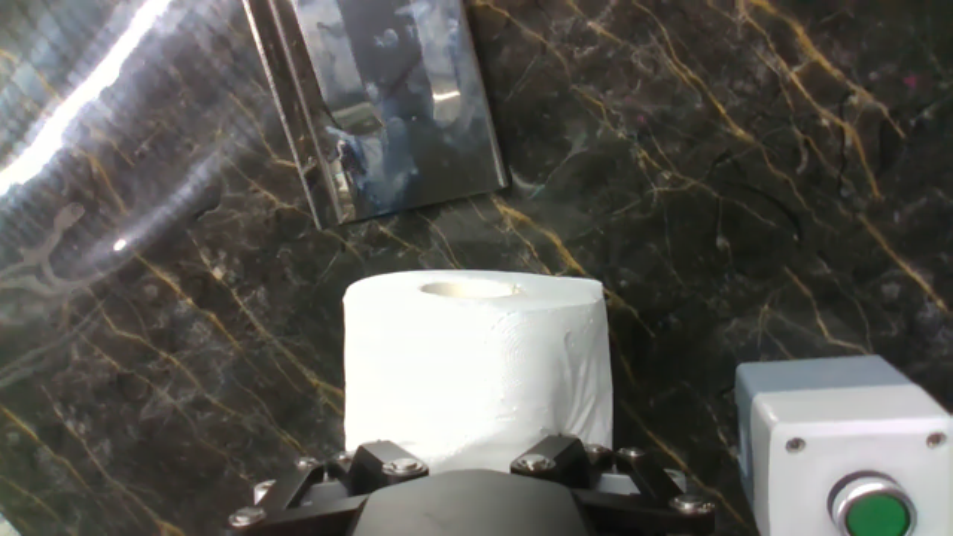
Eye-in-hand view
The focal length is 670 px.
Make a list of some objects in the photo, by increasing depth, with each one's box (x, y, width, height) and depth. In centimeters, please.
1. white box with green button: [736, 356, 217, 180]; 27.1 cm
2. shiny metal plate: [246, 0, 262, 228]; 33.7 cm

